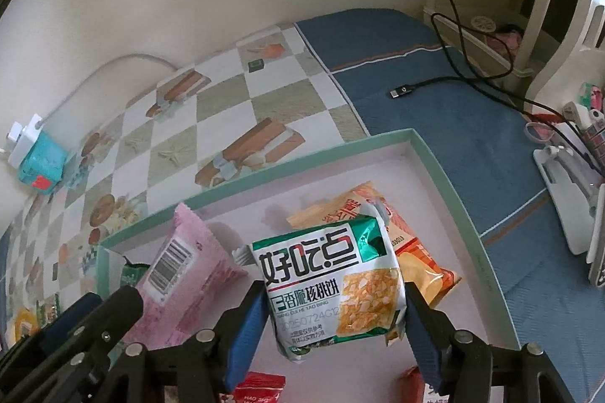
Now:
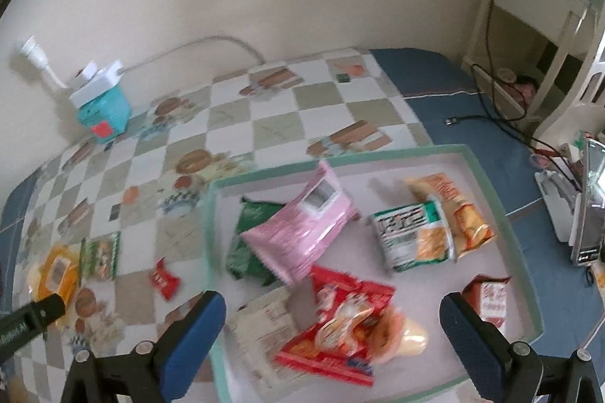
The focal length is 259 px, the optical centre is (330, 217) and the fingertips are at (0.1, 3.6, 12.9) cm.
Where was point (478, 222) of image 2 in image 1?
[425, 272]
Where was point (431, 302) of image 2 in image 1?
[354, 392]
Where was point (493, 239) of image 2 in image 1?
[462, 282]
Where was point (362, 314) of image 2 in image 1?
out of view
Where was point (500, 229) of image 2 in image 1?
[474, 260]
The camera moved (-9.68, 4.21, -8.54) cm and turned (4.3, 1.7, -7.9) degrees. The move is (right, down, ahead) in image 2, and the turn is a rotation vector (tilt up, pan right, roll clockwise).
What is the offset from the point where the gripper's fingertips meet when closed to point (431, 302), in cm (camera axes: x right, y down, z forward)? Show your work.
Match in image 1: (354, 392)
Lens distortion: too large to triangulate
Depth by eye ≈ 21.5 cm
Right of the camera ≈ 9.2 cm
Down from the camera ≈ 7.8 cm
From the fingertips = (right, down, depth) - fingertips = (9.2, 7.8, 21.5) - (0.1, 3.6, 12.9) = (9.1, 4.2, 8.6) cm
If I closed now, would that point be between the fingertips? no
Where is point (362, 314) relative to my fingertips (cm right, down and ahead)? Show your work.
Match in image 1: out of view, so can't triangulate
Depth by eye ≈ 17.3 cm
Right of the camera ≈ 2.2 cm
Down from the camera ≈ 6.8 cm
From the fingertips = (right, down, depth) - fingertips = (2.2, 6.8, 17.3) - (0.1, 3.6, 12.9) = (2.1, 3.2, 4.4) cm
If I closed now, would that point be between the fingertips? no
